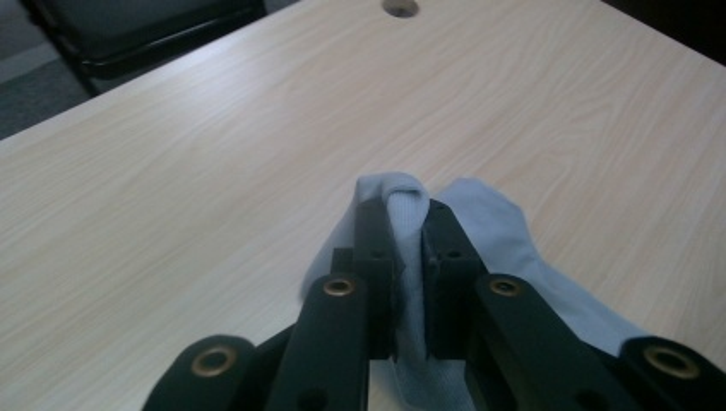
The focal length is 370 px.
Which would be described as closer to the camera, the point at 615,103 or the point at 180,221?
the point at 180,221

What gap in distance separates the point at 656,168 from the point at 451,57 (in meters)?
0.252

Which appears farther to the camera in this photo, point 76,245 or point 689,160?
point 689,160

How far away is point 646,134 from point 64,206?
57.6 centimetres

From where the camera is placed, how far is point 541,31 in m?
0.487

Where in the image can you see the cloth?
[404,201]

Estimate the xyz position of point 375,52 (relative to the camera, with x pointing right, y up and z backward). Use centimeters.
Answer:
(1.5, 17.9, -43.2)

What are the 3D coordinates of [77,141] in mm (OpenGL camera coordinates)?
(-256, 58, -331)

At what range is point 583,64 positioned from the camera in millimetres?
462

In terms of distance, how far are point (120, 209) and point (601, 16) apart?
0.638 m

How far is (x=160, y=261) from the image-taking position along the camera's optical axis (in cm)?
28.5

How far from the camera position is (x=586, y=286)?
31.1cm

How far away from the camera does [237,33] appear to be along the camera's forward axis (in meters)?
0.424

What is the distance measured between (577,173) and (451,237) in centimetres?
34.6

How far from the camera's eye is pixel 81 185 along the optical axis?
0.309m

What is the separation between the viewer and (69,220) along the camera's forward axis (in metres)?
0.294

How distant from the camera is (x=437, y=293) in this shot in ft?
0.256

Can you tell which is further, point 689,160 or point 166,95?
point 689,160
